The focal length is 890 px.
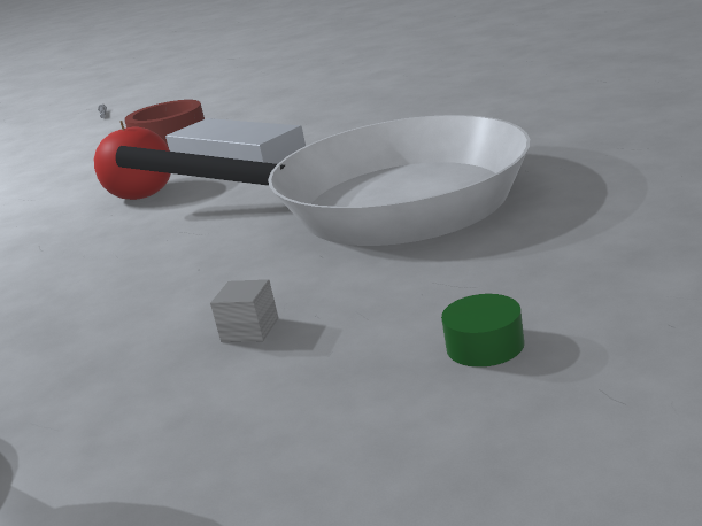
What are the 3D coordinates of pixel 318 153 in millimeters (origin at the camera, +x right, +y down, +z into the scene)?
(-32, -110, 893)

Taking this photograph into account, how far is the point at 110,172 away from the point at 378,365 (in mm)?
476

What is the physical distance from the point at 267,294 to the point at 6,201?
21.49 inches

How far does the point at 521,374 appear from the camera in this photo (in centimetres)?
53.4

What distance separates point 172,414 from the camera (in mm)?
566

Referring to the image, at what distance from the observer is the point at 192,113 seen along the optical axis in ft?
3.619

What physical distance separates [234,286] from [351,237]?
0.455 ft

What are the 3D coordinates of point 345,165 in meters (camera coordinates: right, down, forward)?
(-0.006, -0.098, 0.903)

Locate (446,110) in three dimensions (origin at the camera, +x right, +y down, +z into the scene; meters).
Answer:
(0.116, -0.186, 1.081)

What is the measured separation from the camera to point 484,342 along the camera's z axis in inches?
21.33

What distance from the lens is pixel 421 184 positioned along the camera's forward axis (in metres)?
0.852

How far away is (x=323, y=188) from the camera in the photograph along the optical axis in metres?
0.881

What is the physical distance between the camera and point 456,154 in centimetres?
89.1

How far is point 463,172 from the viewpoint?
860mm

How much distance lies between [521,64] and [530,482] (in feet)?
2.888

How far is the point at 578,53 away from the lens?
4.023 ft
